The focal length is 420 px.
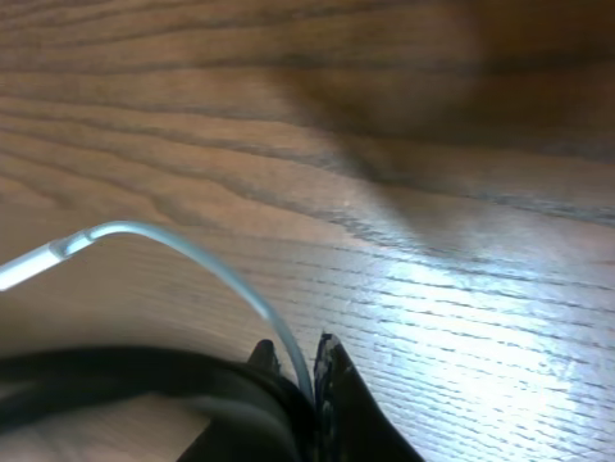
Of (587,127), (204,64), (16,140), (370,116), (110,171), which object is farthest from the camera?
(16,140)

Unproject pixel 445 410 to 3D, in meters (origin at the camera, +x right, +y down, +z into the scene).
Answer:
(0.047, 0.061, 0.143)

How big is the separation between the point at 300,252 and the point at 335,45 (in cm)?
6.9

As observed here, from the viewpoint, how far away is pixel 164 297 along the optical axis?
0.658ft

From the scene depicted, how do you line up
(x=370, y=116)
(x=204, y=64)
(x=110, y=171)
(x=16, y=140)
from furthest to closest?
(x=16, y=140)
(x=110, y=171)
(x=204, y=64)
(x=370, y=116)

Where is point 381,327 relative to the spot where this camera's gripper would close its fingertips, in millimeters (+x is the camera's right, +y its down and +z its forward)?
(30, -1, 50)

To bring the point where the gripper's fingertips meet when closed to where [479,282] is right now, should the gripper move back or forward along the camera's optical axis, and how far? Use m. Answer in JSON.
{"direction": "forward", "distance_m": 0.028}

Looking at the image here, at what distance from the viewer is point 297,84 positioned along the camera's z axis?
12.8 cm

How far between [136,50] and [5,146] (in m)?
0.130

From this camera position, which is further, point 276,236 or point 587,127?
point 276,236

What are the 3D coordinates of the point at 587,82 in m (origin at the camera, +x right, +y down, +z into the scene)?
(0.062, -0.033, 0.095)

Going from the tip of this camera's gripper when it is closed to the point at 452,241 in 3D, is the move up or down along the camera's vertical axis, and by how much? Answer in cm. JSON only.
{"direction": "up", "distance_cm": 3.1}

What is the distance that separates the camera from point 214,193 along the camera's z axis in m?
0.161

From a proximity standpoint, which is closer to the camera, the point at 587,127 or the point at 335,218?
the point at 587,127

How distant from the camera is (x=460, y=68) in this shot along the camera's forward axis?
0.106 metres

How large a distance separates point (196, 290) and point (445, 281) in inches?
4.33

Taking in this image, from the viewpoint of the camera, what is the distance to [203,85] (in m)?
0.146

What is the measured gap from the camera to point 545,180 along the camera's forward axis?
0.345 ft

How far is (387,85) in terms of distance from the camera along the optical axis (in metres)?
0.116

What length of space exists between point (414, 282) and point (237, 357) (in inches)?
3.76

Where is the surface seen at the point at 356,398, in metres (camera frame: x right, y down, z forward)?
(0.008, 0.027, 0.068)

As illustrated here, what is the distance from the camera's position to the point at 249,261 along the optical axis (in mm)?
164

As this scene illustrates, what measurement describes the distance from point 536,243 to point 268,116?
0.088 metres

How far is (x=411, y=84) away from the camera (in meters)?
0.112

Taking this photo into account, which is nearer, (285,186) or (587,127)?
(587,127)

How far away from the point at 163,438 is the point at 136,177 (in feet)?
0.556

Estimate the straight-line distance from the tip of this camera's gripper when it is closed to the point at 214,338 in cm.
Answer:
10.6
